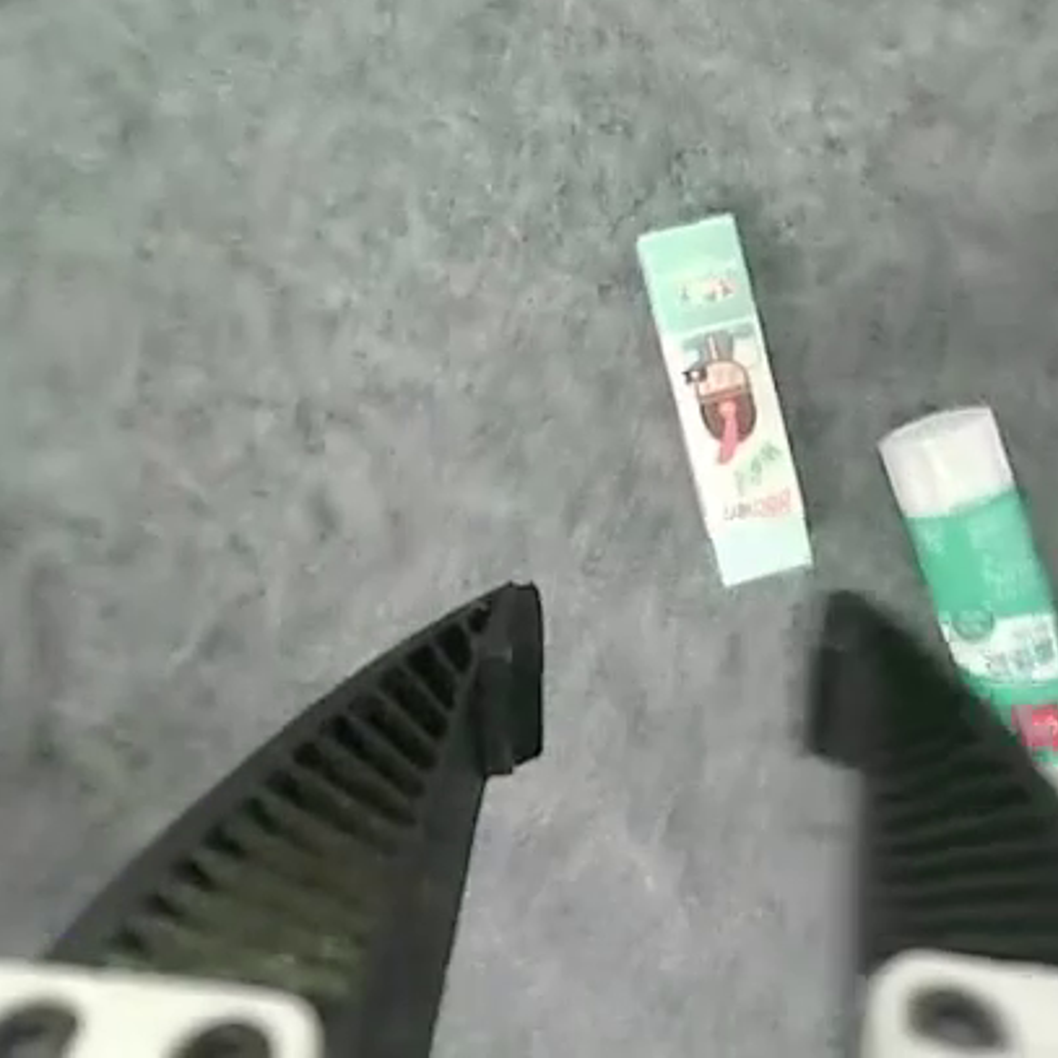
Operator: Any idea how wide the small green eraser is (inches)?
Robot: 0.7 in
Operator: Quick question, how long is the small green eraser?
A) 1.6 in
B) 2.3 in
Robot: B) 2.3 in
